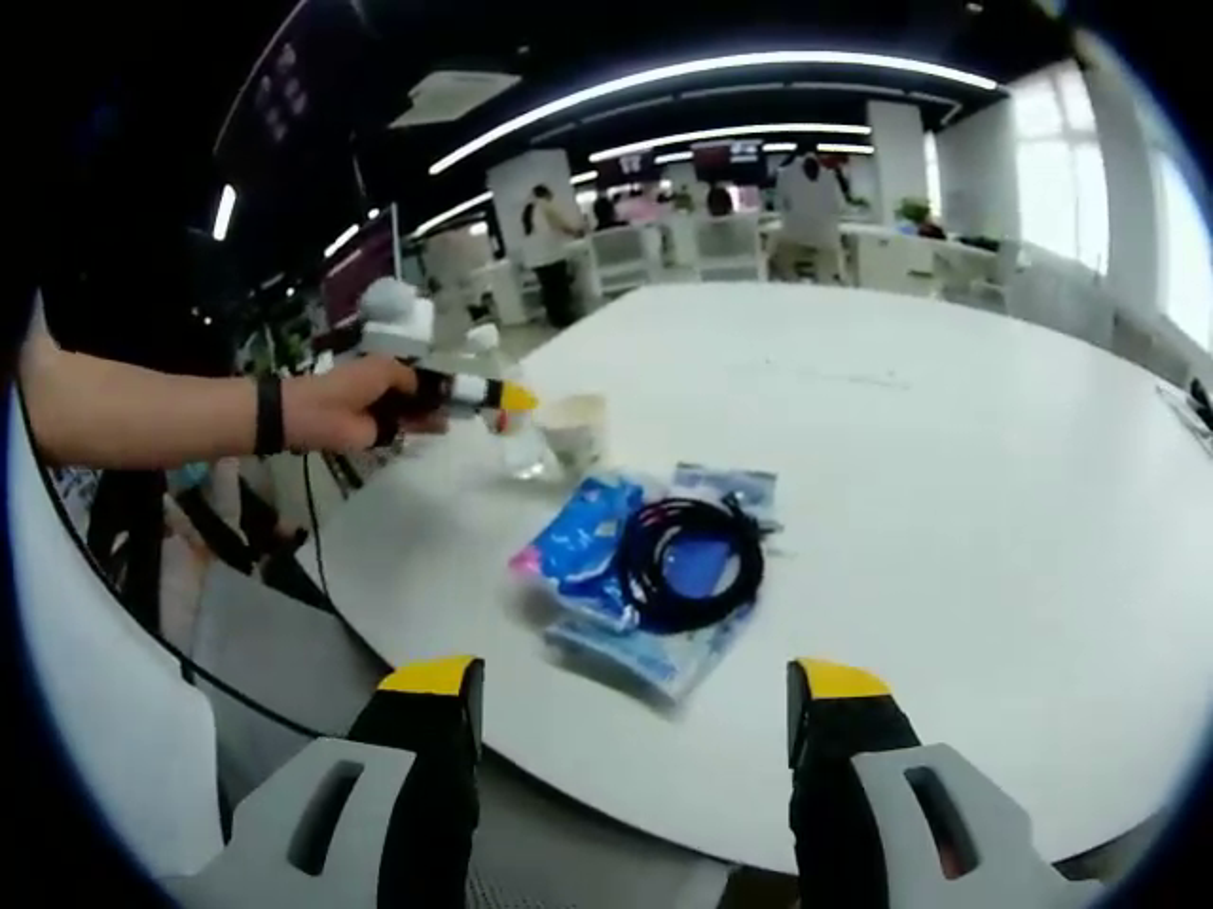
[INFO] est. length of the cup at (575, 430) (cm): 8.2
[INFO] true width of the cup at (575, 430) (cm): 5.8
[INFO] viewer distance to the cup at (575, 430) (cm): 37.0
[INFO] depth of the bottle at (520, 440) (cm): 43.3
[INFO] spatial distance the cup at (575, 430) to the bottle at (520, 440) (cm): 9.4
